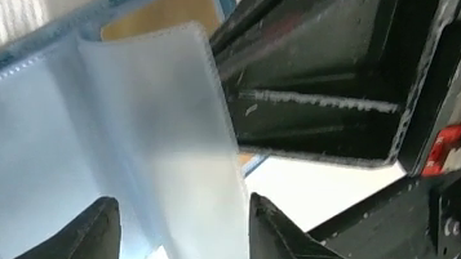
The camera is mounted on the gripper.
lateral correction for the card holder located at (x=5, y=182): left
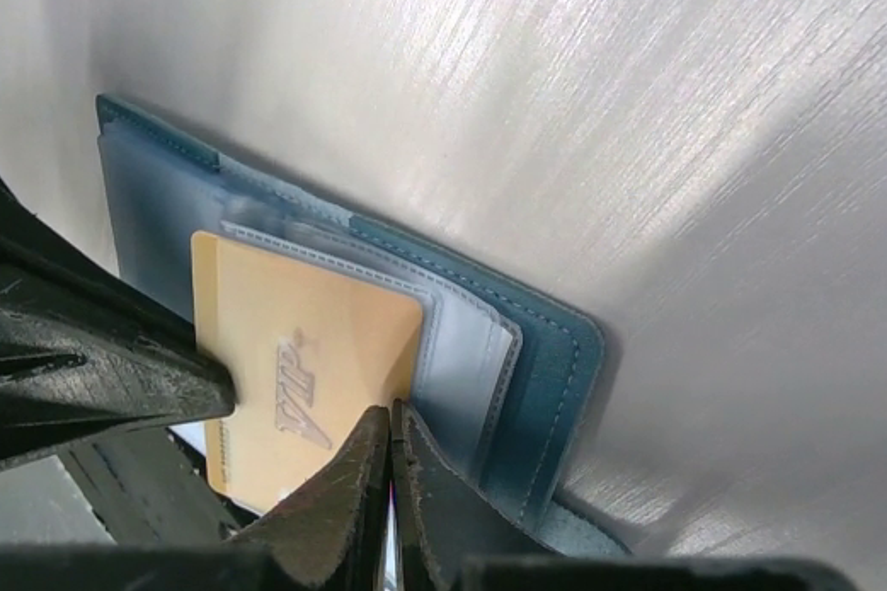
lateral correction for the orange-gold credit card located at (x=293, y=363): left
